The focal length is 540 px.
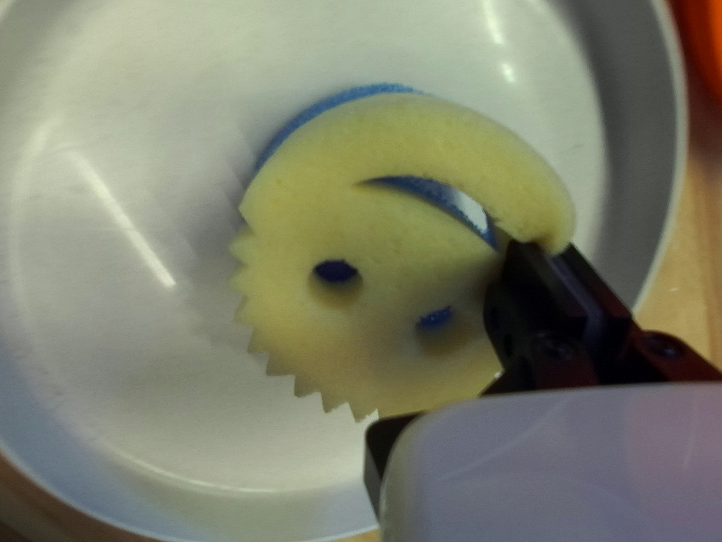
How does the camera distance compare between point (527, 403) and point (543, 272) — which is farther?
point (543, 272)

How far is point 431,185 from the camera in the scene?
149 mm

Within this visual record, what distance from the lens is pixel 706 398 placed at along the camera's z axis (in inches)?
3.17

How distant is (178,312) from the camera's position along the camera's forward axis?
0.184 metres

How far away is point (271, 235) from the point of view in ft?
0.469

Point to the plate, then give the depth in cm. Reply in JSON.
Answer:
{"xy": [95, 402], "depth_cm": 18.7}

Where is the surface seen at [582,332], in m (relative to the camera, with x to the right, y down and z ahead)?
(0.048, 0.014, 0.120)

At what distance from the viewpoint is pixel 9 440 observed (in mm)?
164

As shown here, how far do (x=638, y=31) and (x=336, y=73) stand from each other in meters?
0.098

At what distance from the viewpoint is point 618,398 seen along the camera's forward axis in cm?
8.0

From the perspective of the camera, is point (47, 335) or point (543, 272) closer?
point (543, 272)

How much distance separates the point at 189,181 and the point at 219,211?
0.045 ft

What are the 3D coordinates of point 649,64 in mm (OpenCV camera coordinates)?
(95, -68, 186)

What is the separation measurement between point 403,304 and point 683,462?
0.299 feet

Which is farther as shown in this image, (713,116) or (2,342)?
(713,116)

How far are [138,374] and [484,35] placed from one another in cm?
16.7

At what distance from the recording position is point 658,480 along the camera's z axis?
68mm

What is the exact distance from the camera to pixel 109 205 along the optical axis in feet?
0.533

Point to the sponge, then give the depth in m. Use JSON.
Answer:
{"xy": [384, 221], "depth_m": 0.143}
